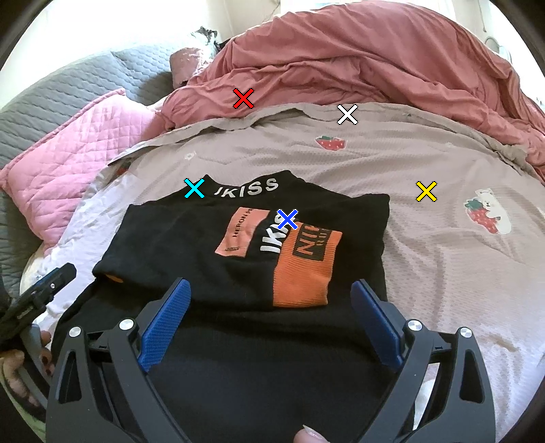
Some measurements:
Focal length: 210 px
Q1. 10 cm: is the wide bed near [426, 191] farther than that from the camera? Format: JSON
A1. {"estimate": true}

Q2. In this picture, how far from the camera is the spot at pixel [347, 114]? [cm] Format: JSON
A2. {"estimate_cm": 41.1}

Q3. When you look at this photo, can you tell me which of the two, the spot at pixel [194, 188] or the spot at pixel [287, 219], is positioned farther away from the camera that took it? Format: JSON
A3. {"estimate": "spot at pixel [194, 188]"}

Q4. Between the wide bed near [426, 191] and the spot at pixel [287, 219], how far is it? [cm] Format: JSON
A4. {"estimate_cm": 20.5}

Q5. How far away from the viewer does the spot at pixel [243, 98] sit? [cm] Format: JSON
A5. {"estimate_cm": 48.0}

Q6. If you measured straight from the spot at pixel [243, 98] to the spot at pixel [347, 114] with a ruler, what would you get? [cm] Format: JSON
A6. {"estimate_cm": 26.9}

